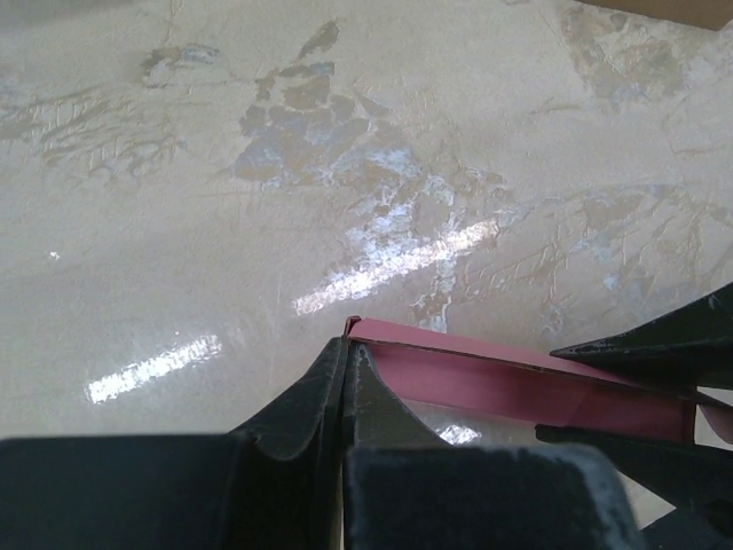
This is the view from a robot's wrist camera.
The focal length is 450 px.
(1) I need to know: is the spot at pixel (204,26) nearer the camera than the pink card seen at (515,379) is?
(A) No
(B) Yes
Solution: (A)
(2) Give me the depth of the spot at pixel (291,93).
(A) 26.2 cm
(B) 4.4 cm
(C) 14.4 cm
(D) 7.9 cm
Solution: (A)
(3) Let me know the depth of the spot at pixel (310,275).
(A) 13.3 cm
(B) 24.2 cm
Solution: (B)
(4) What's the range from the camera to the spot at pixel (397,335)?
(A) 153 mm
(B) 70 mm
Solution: (A)
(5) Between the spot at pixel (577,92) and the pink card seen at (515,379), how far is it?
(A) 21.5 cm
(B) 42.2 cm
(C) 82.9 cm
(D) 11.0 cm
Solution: (A)
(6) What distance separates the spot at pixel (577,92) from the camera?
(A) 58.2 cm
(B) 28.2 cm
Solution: (B)
